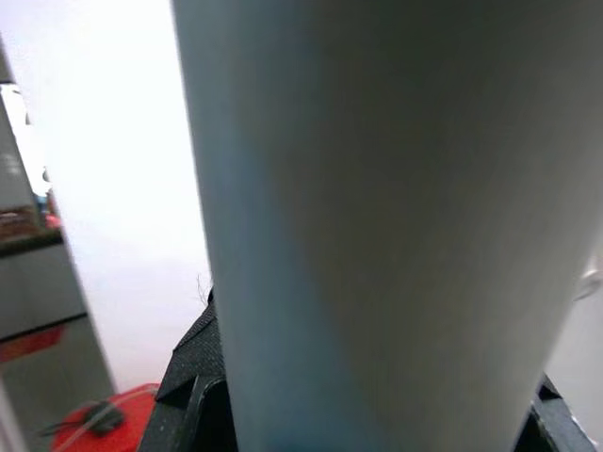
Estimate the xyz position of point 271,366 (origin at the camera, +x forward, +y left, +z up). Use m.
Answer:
(0.060, 0.005, -0.023)

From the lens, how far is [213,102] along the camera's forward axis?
0.056 metres

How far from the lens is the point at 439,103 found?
0.050 metres

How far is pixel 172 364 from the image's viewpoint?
0.246 feet

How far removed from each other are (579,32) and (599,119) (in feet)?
0.040

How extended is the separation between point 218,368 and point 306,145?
0.044m

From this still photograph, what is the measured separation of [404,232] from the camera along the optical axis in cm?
5.4

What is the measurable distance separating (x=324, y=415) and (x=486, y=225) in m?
0.038

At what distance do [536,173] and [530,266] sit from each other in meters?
0.013

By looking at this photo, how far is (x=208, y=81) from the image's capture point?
0.056 metres

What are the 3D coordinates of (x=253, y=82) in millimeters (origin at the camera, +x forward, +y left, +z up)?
(54, 7, 20)

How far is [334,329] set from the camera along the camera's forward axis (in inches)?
2.26

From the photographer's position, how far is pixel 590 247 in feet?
0.189

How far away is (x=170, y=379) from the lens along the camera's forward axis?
7.1 cm

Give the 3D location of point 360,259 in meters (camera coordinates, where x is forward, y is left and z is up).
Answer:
(0.055, -0.009, -0.005)

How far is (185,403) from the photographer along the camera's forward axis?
66 mm
